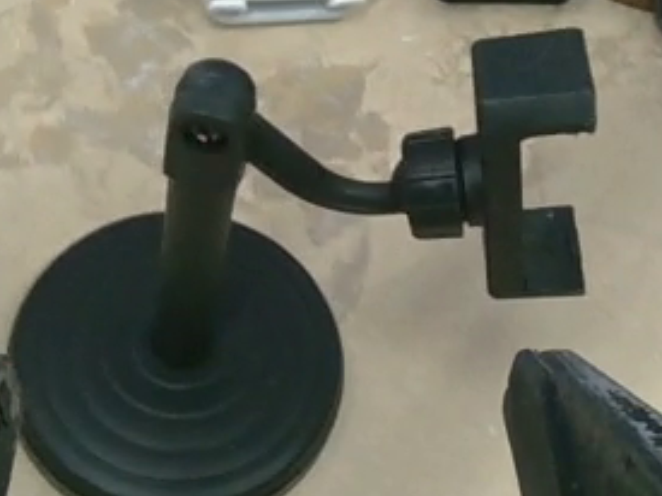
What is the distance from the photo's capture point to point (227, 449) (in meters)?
0.333

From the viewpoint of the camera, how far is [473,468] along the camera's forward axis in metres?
0.359

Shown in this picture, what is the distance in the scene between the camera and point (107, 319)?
34.7 centimetres

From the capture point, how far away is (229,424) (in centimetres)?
33.6

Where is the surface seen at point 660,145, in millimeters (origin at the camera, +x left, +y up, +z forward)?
(-144, 45, 450)

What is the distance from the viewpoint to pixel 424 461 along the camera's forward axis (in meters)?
0.357

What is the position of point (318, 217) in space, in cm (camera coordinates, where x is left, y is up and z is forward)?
(0.5, 1.2, 39.9)

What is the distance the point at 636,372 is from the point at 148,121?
0.211 m

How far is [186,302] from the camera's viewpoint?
0.305 m

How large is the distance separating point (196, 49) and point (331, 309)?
0.135 metres

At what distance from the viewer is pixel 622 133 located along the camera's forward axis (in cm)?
45.0

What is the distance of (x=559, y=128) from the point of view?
0.705ft

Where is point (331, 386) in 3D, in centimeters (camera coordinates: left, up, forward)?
(0.0, -4.6, 35.1)

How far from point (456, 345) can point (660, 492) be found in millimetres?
285

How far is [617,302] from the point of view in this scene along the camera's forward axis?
405 millimetres

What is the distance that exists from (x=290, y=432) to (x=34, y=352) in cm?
8.7

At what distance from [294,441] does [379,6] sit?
21.4 cm

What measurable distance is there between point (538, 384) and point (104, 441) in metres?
0.204
